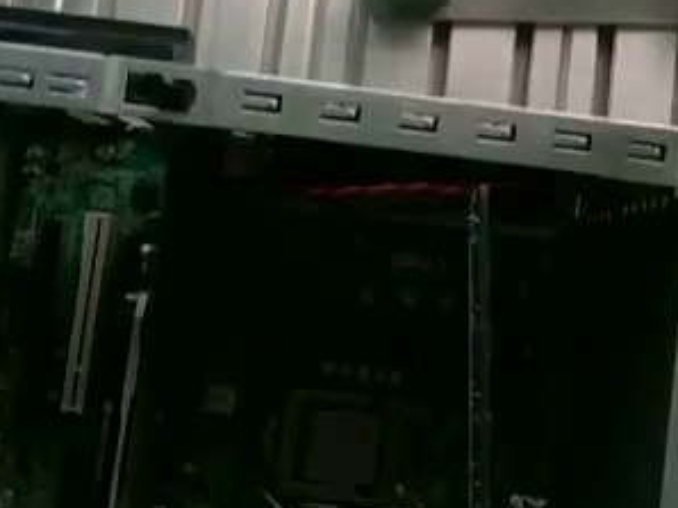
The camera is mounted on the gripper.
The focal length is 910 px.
Please report the distance between the lens and the point at (319, 474). Answer: ~40.3 cm
How far is the point at (385, 222) located from the point at (319, 474)? Answer: ~11.5 cm
Give the range difference of the point at (563, 474) relative to the point at (658, 260). Answer: ~10.7 cm
What's the camera depth reading for the point at (576, 452)? Answer: ~37.8 cm
distance from camera to the point at (385, 222)? Answer: ~40.9 cm
